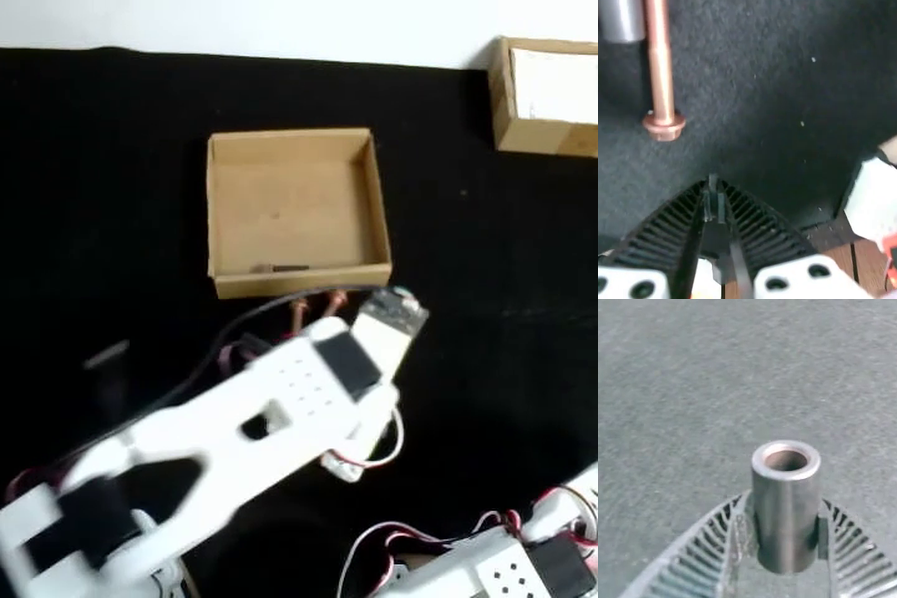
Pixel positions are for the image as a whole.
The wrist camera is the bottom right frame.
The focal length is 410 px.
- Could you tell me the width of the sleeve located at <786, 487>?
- Just about 2.0 centimetres.
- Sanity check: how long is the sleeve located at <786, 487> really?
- I'd say 4.2 centimetres.
